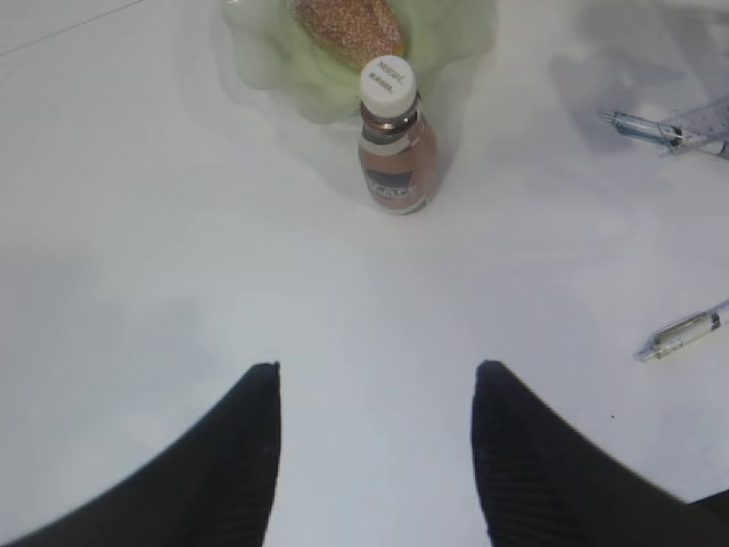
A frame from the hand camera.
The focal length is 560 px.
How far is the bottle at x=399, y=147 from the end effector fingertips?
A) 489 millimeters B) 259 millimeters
B) 259 millimeters
